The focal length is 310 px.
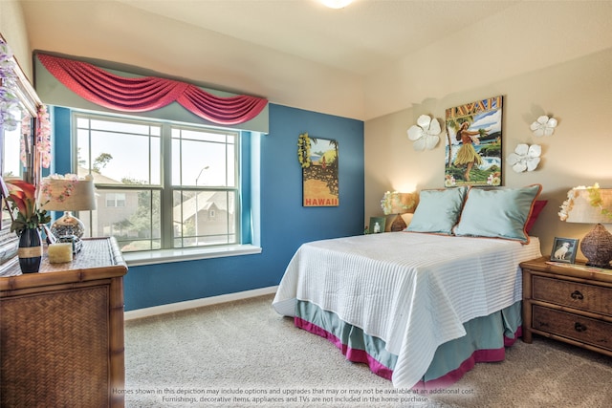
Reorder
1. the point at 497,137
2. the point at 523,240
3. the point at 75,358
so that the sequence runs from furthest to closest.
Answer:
the point at 497,137 → the point at 523,240 → the point at 75,358

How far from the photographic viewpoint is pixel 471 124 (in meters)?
3.22

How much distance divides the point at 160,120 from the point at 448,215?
307cm

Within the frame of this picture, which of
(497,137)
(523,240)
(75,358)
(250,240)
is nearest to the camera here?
(75,358)

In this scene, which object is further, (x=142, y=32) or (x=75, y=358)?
(x=142, y=32)

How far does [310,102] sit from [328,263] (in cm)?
235

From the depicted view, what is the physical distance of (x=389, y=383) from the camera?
183cm

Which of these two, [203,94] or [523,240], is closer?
[523,240]

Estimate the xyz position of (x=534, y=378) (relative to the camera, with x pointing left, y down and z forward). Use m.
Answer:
(-1.38, 1.06, 1.85)

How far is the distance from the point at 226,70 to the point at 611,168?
136 inches

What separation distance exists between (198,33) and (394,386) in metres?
3.13

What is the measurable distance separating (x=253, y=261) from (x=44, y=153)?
2.15 m

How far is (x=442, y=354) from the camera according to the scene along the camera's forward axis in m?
1.77

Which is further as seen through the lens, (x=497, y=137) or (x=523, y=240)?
(x=497, y=137)

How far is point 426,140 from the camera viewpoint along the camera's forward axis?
11.9 ft

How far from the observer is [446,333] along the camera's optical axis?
1700mm

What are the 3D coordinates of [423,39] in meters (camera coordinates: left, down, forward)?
(-1.21, -1.70, 3.16)

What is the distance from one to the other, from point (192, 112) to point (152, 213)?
3.77 feet

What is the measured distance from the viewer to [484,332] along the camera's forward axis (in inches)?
81.0

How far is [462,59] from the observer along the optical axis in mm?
3156

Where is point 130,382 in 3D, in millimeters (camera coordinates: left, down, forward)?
(1071, 1092, 1864)

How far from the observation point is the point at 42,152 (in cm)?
215

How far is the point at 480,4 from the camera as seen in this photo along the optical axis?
262 centimetres
